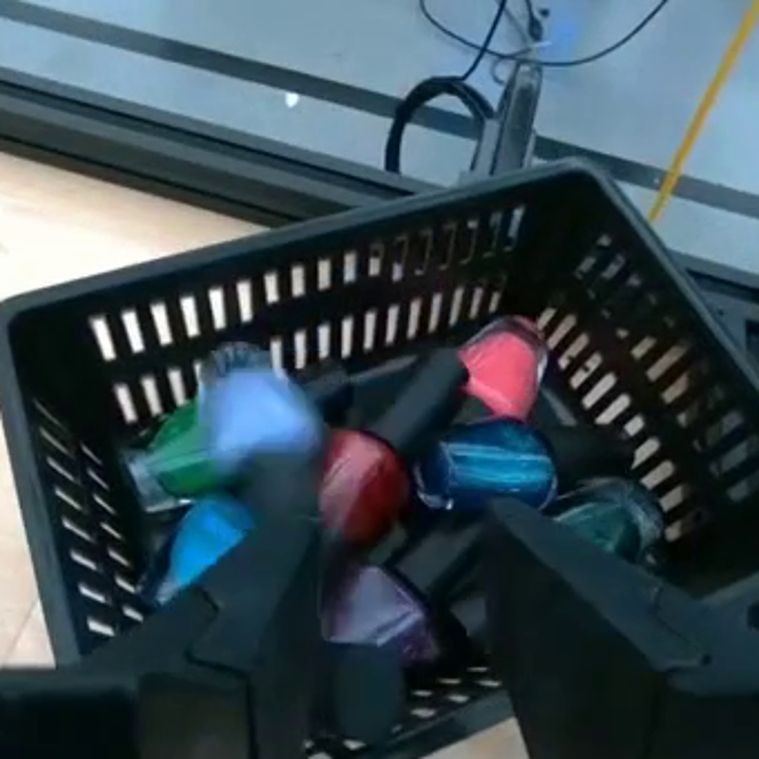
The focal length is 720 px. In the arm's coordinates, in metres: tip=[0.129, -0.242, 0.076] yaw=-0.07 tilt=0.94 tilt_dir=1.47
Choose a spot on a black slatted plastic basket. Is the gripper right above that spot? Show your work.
Black slatted plastic basket: at (684, 396)
Spot straight below the gripper: (364, 627)
Error right in the image ≈ 0.078 m
Error up in the image ≈ 0.053 m
Image right, in the arm's axes = (cos(yaw), sin(yaw)) = (cos(-0.07), sin(-0.07)) = (0.998, -0.070)
Image up, in the arm's axes = (-sin(yaw), cos(yaw)) = (0.070, 0.998)
Move = error right × image right + error up × image up = 0.078 × (0.998, -0.070) + 0.053 × (0.070, 0.998) = (0.082, 0.047) m
New position = tip + move = (0.129, -0.242) + (0.082, 0.047) = (0.211, -0.195) m
Length of the move = √(0.082² + 0.047²) = 0.095 m
Lined up (within 0.02 m)? 0.095 ≥ 0.02, so no
